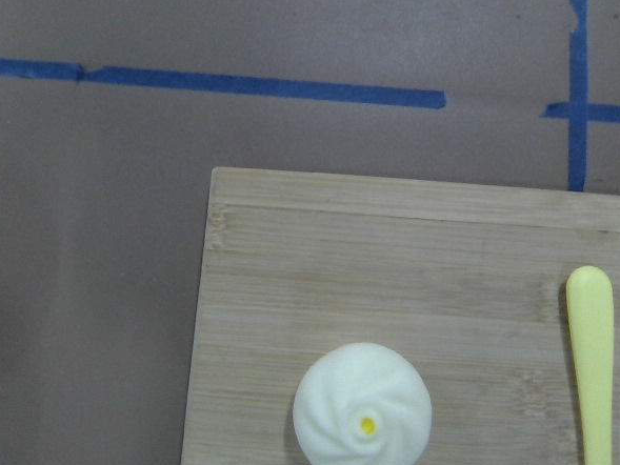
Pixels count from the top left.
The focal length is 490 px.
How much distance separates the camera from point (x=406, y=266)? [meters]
0.233 meters
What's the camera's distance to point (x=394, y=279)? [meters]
0.233 meters
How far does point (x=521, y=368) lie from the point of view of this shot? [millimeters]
227 millimeters
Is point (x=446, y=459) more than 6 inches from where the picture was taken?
yes
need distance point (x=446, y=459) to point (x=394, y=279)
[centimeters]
8.5 centimeters
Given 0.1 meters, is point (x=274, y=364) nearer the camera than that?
no
